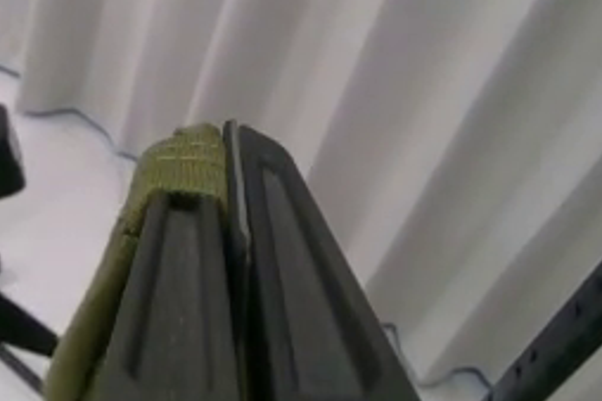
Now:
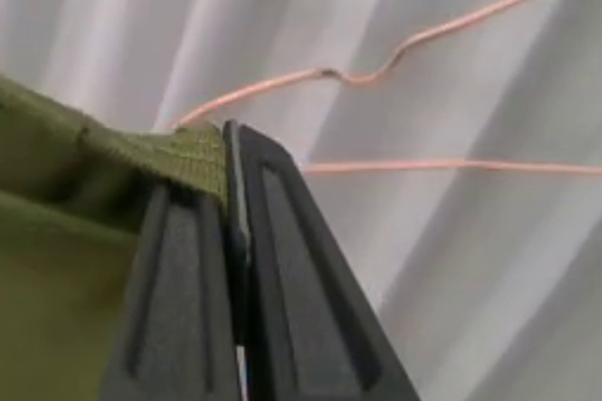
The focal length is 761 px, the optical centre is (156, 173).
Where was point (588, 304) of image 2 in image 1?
out of view
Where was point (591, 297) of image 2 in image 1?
out of view
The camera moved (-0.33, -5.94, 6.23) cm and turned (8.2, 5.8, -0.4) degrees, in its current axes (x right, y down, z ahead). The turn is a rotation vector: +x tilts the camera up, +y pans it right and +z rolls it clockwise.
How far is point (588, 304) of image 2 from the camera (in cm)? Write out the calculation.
In image 1: out of view, so can't triangulate
Estimated depth ≈ 102.8 cm
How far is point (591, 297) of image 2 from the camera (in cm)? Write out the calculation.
In image 1: out of view, so can't triangulate
Estimated depth ≈ 102.2 cm
